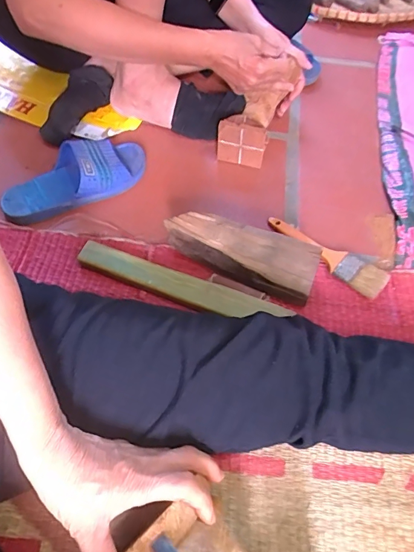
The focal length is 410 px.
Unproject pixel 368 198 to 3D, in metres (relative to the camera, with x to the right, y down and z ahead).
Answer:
(0.248, -0.119, 0.633)

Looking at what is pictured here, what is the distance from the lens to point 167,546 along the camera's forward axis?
30.6 centimetres

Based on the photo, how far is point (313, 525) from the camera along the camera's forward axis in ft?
1.296

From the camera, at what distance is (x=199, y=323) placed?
39.0 centimetres

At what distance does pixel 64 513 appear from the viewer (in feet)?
1.014

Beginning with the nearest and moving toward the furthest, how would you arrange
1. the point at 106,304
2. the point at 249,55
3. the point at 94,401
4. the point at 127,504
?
the point at 127,504, the point at 94,401, the point at 106,304, the point at 249,55

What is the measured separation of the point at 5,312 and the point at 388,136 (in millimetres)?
652

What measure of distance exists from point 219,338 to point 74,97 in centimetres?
50.2

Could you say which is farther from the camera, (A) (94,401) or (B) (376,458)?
(B) (376,458)

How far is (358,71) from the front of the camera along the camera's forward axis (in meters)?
0.781

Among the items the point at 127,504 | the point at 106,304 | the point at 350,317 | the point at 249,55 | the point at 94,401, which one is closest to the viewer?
the point at 127,504

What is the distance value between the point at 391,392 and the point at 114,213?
1.428 ft

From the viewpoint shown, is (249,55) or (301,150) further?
(301,150)

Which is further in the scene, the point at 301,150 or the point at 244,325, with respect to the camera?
the point at 301,150

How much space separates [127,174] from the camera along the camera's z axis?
62.1cm

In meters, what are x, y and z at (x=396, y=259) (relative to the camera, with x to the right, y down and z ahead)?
(0.261, -0.022, 0.566)

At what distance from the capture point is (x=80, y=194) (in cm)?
58.6

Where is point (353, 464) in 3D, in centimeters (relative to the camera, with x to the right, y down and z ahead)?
(15.2, 19.6, 42.4)

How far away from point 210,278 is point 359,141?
0.374 m

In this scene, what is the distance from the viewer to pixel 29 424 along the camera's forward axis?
311 mm

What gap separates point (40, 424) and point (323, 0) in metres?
1.000

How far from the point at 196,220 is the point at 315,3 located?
651 mm

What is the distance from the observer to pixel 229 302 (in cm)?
50.6
